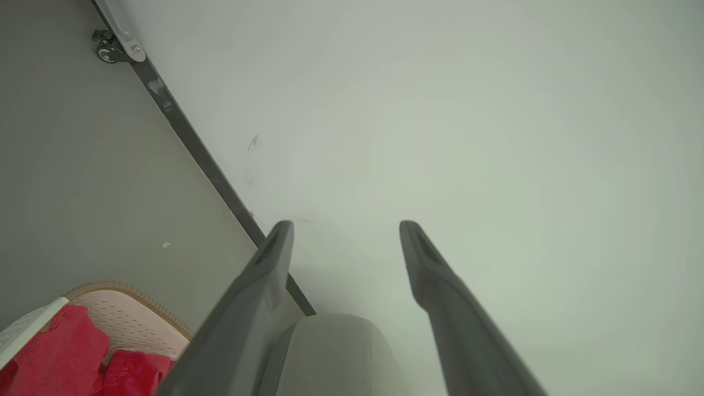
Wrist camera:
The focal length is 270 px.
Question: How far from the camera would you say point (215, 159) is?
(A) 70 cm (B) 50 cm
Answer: A

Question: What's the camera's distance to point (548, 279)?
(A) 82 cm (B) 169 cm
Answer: A

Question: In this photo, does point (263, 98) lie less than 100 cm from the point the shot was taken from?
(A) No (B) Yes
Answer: B

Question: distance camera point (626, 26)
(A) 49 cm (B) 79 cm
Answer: A

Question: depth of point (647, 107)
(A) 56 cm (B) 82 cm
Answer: A

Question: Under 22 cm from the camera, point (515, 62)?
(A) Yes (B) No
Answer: B

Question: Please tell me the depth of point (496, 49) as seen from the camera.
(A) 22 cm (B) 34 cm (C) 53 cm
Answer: C

